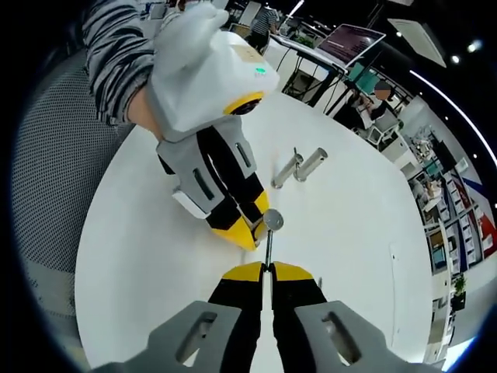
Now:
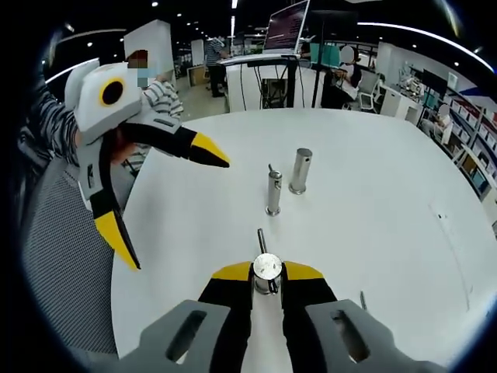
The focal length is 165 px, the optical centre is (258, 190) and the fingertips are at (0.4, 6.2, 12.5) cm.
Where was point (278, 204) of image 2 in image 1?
[284, 182]
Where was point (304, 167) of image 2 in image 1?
[315, 163]
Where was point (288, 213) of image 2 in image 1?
[287, 192]
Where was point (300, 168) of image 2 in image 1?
[313, 162]
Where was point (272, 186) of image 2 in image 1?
[290, 165]
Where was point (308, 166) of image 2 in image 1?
[319, 164]
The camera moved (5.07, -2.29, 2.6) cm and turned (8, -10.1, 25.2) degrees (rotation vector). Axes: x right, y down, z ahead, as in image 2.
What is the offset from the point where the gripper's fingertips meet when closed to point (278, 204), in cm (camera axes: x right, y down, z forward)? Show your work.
Match in image 1: (284, 182)
Lens distortion: small
With the camera's turn undone = (284, 182) rotated by (-8, 10.1, -25.2) degrees = (313, 187)
Shift in x = 313 − 278 = 35 px
Pixels from centre = 313 − 258 = 55 px
Depth = (focal length × move right − pixels from centre × move ahead) ÷ shift = (165 × 5.07 − 55 × 2.6) ÷ 35 = (836.55 − 143) ÷ 35 = 693.55 ÷ 35 = 19.8 cm
Right of the camera = (x − centre x) × depth ÷ focal length = (278 − 258) × 19.8 ÷ 165 = 2.4 cm
Down from the camera = (y − centre y) × depth ÷ focal length = (204 − 190) × 19.8 ÷ 165 = 1.7 cm
Offset = (right, down, depth) − fingertips = (2.4, 1.7, 19.8) − (0.4, 6.2, 12.5) = (2.0, -4.5, 7.3) cm
If I closed now, would that point be between the fingertips? no
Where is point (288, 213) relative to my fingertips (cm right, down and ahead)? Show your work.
Match in image 1: (287, 192)
Lens distortion: small
With the camera's turn undone = (287, 192) rotated by (-8, 10.1, -25.2) degrees = (321, 195)
Shift in x = 321 − 288 = 33 px
Pixels from centre = 321 − 258 = 63 px
Depth = (focal length × move right − pixels from centre × move ahead) ÷ shift = (165 × 5.07 − 63 × 2.6) ÷ 33 = (836.55 − 163.8) ÷ 33 = 672.75 ÷ 33 = 20.4 cm
Right of the camera = (x − centre x) × depth ÷ focal length = (288 − 258) × 20.4 ÷ 165 = 3.7 cm
Down from the camera = (y − centre y) × depth ÷ focal length = (213 − 190) × 20.4 ÷ 165 = 2.8 cm
Offset = (right, down, depth) − fingertips = (3.7, 2.8, 20.4) − (0.4, 6.2, 12.5) = (3.3, -3.4, 7.9) cm
If I closed now, would that point be between the fingertips? no
